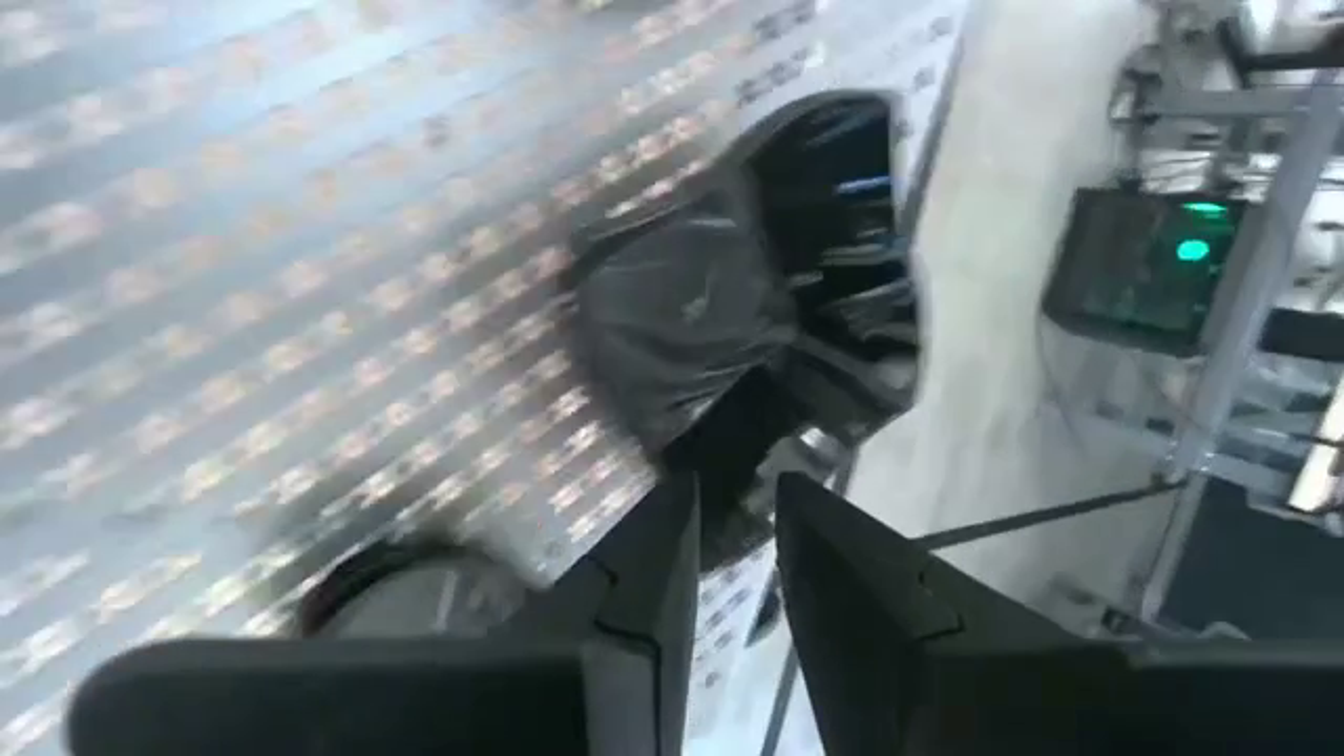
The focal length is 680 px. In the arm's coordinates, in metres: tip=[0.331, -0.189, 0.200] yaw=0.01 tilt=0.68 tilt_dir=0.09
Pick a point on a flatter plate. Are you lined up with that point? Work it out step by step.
Flatter plate: pixel (400, 599)
Spot straight below the gripper: (372, 305)
Offset right in the picture ≈ -0.008 m (measured in the arm's xy plane; from this camera angle, the point appears right of the landing spot)
Offset up in the picture ≈ -0.124 m
Picture right, in the arm's axes = (cos(yaw), sin(yaw)) = (cos(0.01), sin(0.01)) = (1.000, 0.010)
Picture up, in the arm's axes = (-sin(yaw), cos(yaw)) = (-0.010, 1.000)
Move = offset right × picture right + offset up × picture up = -0.008 × (1.000, 0.010) + (-0.124) × (-0.010, 1.000) = (-0.007, -0.124) m
Goal = tip + move = (0.331, -0.189) + (-0.007, -0.124) = (0.324, -0.313) m
Length of the move = √((-0.007)² + (-0.124)²) = 0.124 m
Lined up (within 0.02 m)? 0.124 ≥ 0.02, so no
